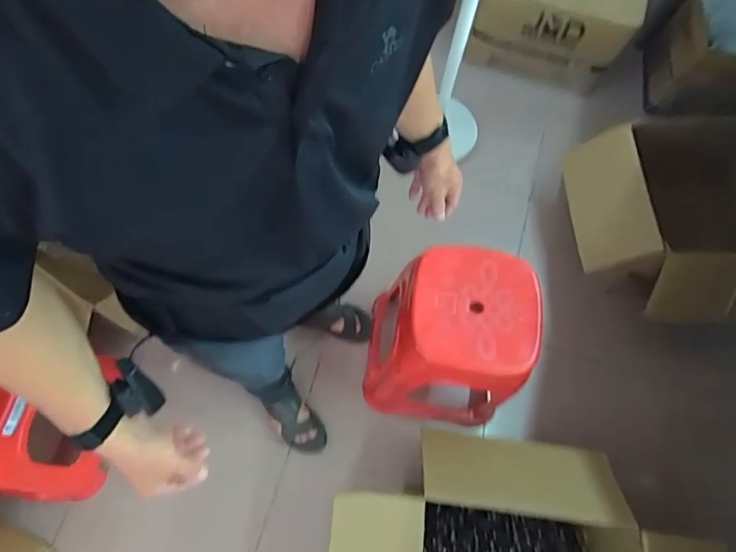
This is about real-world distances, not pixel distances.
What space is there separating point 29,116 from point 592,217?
1.42m

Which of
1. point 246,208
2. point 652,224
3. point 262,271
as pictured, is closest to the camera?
point 246,208

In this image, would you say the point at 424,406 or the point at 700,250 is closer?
the point at 424,406

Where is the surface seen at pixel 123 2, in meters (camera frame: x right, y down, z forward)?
(-0.096, -0.107, 0.181)

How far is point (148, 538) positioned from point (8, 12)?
154.5cm

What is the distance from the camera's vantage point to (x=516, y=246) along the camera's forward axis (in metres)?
1.54

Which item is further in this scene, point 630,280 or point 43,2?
point 630,280

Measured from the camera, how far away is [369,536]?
946 millimetres

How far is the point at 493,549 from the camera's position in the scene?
1.09 m

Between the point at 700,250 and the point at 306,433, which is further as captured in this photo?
the point at 700,250

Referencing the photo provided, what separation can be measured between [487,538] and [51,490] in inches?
39.21

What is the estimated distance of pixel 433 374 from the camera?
99.2cm

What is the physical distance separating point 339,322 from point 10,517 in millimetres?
900

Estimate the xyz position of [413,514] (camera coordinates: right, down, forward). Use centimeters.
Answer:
(8.9, 48.0, 96.7)

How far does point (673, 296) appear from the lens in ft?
5.38

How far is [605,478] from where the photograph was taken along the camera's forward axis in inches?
43.66

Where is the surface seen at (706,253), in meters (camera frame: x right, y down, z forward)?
(1.093, -0.072, 1.627)

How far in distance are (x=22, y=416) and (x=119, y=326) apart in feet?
0.81

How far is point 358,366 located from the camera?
4.488 ft

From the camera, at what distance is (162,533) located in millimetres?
1373

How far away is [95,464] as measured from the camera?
1.14m

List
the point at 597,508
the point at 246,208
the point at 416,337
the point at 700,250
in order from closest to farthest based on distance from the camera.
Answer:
the point at 246,208, the point at 416,337, the point at 597,508, the point at 700,250

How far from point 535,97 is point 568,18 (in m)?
0.25
